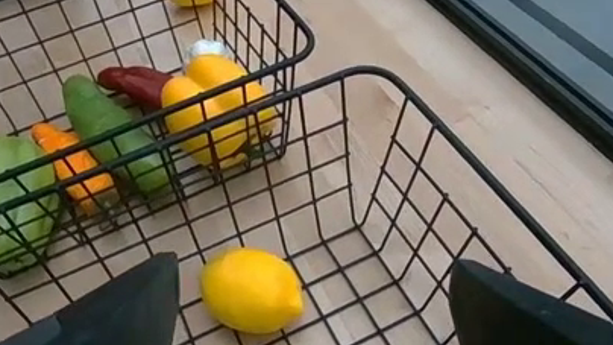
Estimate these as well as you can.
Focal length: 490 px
Comparing the spot at <53, 120> with the spot at <245, 202>, the nearer to the camera is the spot at <245, 202>.
The distance from the camera to the spot at <493, 263> is 0.353 metres.
The spot at <32, 239> appears at a camera distance of 0.326 metres.
Between the spot at <251, 2> and the spot at <480, 278>, the one more in the foreground is the spot at <480, 278>.
Going straight from the spot at <493, 263> to the spot at <480, 278> covers 0.279 metres.
The spot at <334, 53> has a depth from the camera of 0.498 metres.
Between the spot at <251, 2> and the spot at <53, 120>, the distance is 0.251 metres.
